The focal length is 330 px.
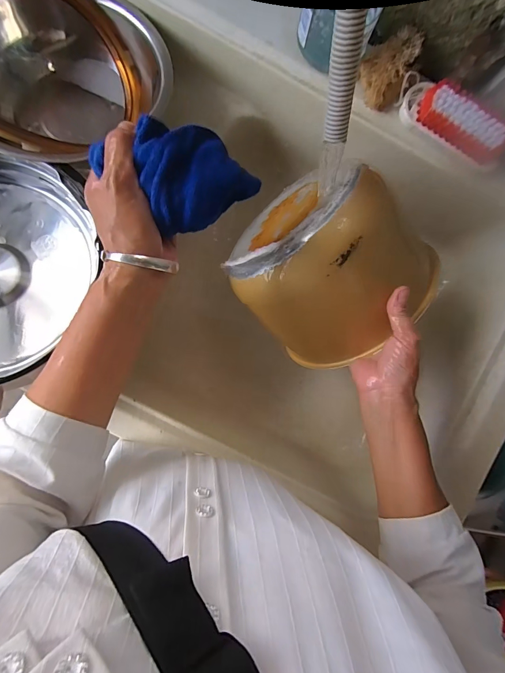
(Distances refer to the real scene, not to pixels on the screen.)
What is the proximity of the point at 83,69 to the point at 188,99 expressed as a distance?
147 millimetres

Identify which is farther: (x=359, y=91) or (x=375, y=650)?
(x=359, y=91)

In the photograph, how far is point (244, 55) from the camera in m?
0.42

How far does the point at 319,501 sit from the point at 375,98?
0.50 m

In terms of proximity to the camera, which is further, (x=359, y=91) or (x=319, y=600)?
(x=359, y=91)

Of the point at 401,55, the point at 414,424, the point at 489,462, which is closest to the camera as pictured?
the point at 414,424

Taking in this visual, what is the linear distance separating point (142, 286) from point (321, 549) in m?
0.22

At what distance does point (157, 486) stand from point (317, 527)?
0.419ft

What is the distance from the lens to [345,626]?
0.591 ft

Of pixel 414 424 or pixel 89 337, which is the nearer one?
pixel 89 337

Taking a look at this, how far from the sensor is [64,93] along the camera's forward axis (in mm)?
452

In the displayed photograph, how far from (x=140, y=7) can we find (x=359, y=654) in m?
0.66

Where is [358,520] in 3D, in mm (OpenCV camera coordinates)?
(133, 231, 417)

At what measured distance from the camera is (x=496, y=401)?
428mm

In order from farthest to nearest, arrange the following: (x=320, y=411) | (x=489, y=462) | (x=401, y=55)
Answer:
(x=320, y=411) > (x=489, y=462) > (x=401, y=55)

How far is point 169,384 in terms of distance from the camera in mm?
547

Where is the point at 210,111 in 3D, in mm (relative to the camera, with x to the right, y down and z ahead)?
(-62, -335, 494)

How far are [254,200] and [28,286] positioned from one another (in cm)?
37.8

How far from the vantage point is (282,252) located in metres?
0.34

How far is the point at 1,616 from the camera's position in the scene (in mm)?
151

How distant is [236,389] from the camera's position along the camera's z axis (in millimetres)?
630

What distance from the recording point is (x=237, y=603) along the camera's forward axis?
0.603ft

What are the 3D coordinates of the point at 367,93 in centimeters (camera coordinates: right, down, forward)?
(13.9, -29.4, 40.0)
